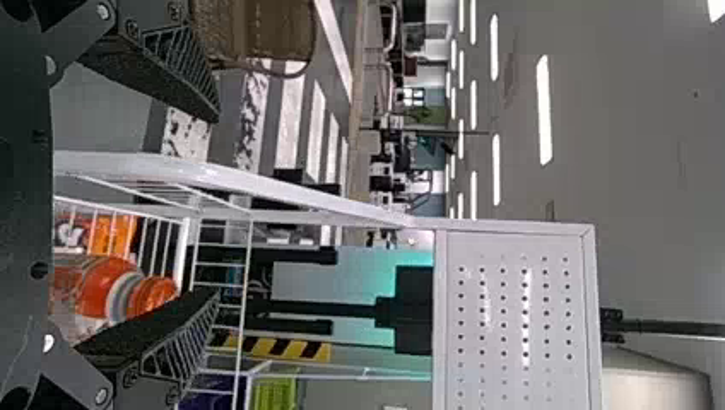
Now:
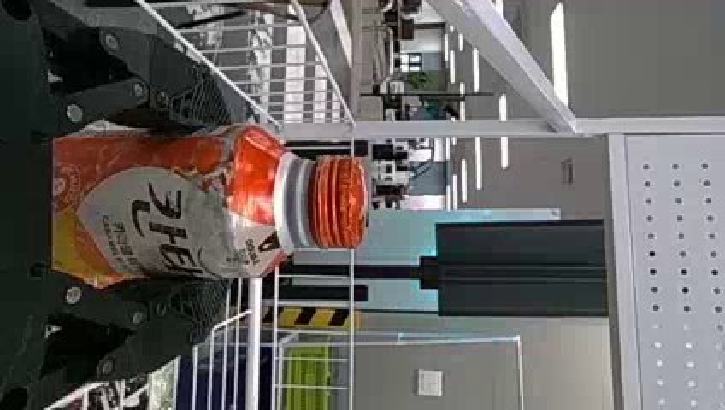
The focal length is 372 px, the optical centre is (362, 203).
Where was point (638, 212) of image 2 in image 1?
[453, 290]
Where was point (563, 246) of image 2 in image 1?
hidden
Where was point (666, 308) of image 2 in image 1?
[467, 365]
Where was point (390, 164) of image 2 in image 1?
[387, 196]
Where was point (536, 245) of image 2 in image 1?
hidden
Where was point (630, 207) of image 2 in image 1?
[447, 286]
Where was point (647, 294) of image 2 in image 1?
[454, 354]
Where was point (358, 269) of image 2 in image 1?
[318, 306]
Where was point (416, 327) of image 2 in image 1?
[382, 362]
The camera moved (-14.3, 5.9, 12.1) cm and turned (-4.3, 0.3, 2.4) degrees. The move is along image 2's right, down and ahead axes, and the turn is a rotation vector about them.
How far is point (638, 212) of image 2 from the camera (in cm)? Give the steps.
In image 1: (453, 290)
Lens distortion: small
Without the rotation = (453, 290) rotated by (4.3, -0.3, -2.4) degrees = (453, 257)
Shift in x = 453 - 638 = -185 px
Pixels from centre = 453 - 362 = 91 px
Depth = (focal length * move right - pixels from centre * move ahead) / shift = (372 * (-14.3) - 91 * 12.1) / (-185) = (-5319.6 - 1101.1) / (-185) = -6420.7 / (-185) = 34.7 cm
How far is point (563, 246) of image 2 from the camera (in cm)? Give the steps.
In image 1: hidden, so can't triangulate
Depth by eye ~ 126.5 cm
